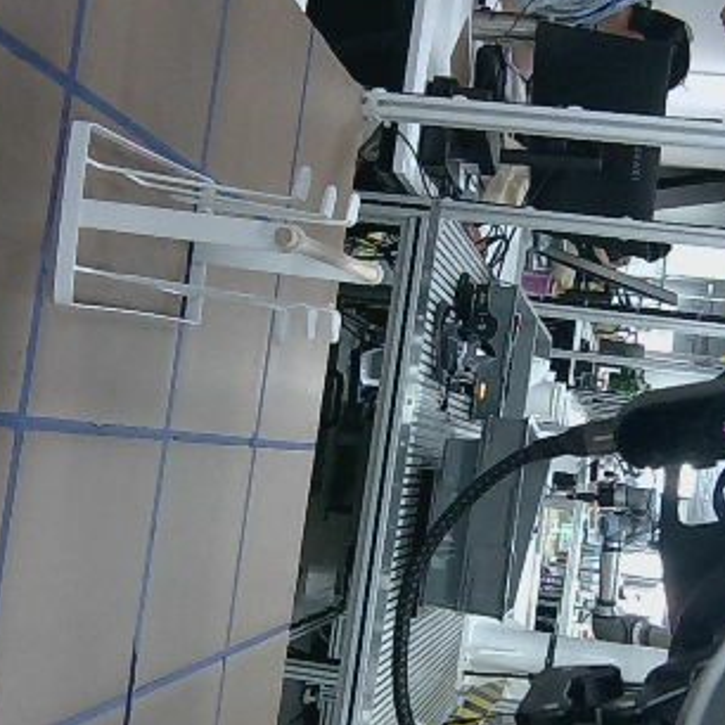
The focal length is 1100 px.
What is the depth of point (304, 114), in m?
1.253
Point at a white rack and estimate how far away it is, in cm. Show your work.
Location: (228, 226)
Opposite edges: (59, 211), (347, 254)
Span in the image = √((347 - 59)² + (254 - 211)²) = 291 px
Physical span ≈ 21.7 cm
Distance from the camera = focal length · physical span / span in the image = 1100 · 21.7 / 291 = 82.0 cm
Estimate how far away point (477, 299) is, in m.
2.447
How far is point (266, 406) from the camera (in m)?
1.256
